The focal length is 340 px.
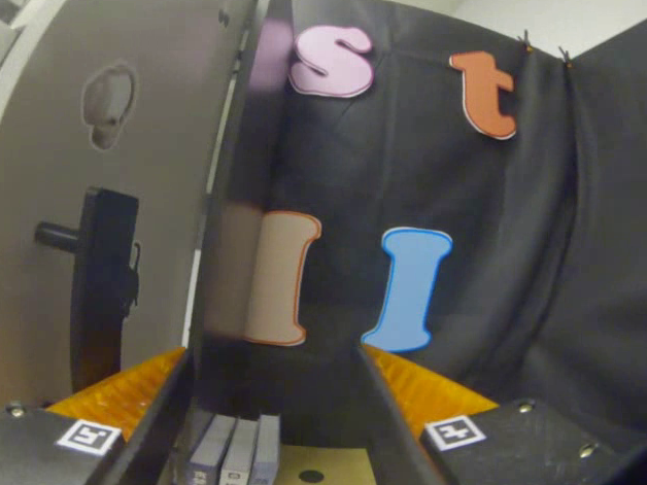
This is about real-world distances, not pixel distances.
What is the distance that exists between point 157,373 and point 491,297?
770mm

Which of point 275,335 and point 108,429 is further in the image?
point 275,335

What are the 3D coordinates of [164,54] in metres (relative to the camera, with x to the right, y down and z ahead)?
(-0.098, -0.137, 0.160)

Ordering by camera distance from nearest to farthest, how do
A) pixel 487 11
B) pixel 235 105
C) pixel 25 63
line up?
pixel 25 63
pixel 235 105
pixel 487 11

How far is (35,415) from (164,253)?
0.193 meters

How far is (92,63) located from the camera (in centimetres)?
9.9

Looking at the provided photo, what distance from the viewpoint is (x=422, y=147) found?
0.683 meters

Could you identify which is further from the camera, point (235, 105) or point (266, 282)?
point (266, 282)

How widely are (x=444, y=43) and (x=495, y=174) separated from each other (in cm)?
40.5

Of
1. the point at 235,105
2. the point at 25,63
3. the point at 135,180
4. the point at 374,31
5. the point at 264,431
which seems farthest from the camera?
the point at 374,31

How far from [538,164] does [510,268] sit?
0.307m

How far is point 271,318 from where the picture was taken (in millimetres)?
673

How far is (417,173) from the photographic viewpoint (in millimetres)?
686

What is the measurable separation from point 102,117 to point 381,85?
0.684m

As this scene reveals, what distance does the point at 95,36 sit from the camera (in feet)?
0.303

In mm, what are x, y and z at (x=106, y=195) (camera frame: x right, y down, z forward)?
(-70, -17, 90)

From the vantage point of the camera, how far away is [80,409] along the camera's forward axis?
0.071 metres

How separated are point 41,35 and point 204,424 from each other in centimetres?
51.3

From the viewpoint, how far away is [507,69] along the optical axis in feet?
2.275

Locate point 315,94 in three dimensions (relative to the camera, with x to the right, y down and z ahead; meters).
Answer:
(-0.007, -0.365, 0.654)

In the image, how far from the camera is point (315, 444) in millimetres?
716

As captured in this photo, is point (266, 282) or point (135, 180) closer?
point (135, 180)

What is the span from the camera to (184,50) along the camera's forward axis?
187 millimetres
